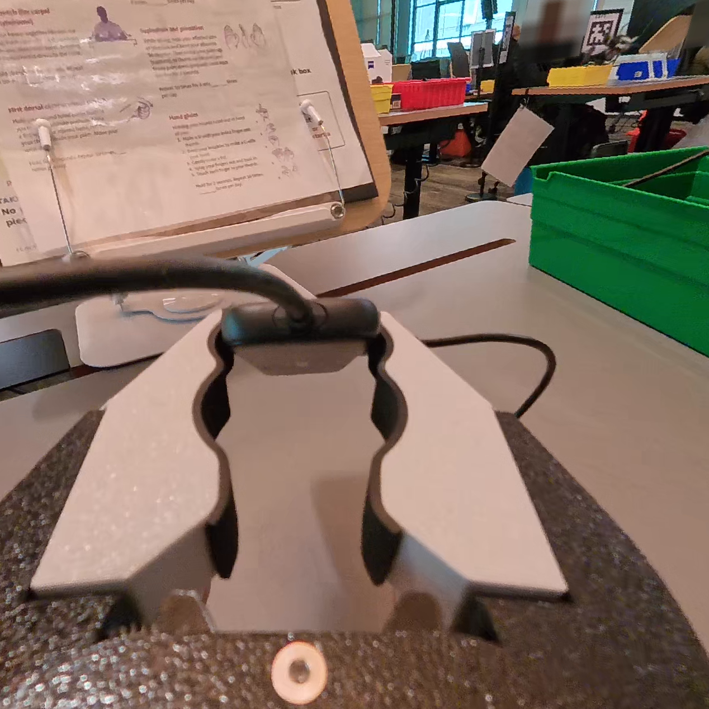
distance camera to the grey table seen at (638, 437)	289 millimeters
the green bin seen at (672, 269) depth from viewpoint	372 millimeters
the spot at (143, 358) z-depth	367 millimeters
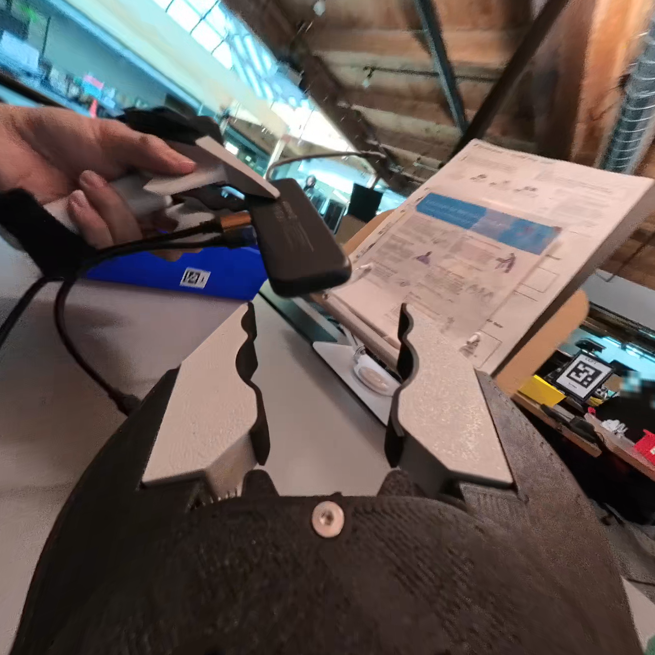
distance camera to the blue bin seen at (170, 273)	396 millimeters
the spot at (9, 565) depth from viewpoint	121 millimeters
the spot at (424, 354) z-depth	95 millimeters
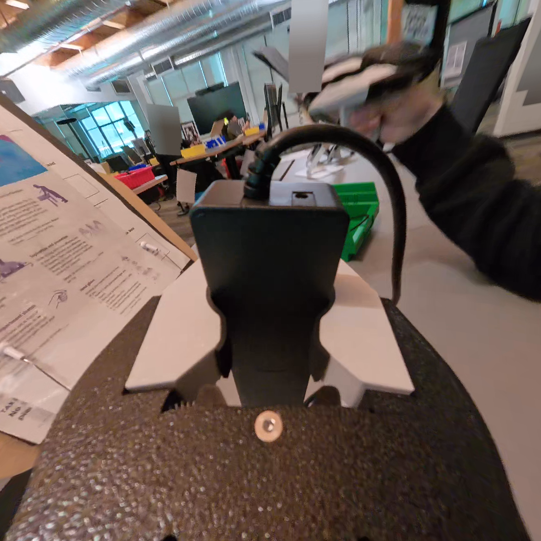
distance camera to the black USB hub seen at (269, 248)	75 millimeters
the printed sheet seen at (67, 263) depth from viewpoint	279 millimeters
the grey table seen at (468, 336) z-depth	296 millimeters
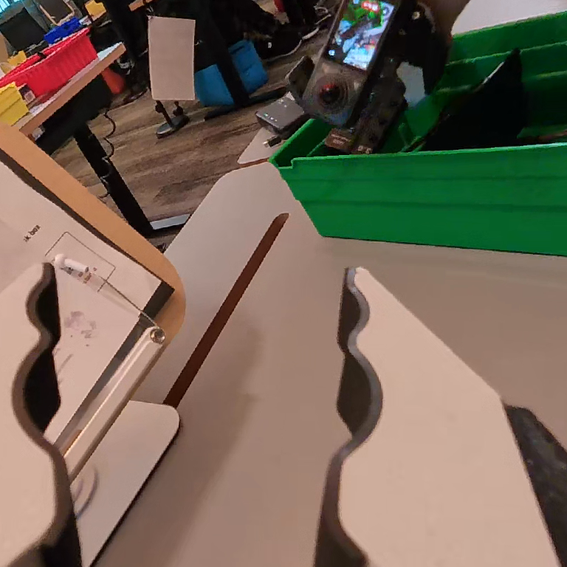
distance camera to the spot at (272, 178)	826 millimeters
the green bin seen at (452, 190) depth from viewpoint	491 millimeters
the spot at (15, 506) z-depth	69 millimeters
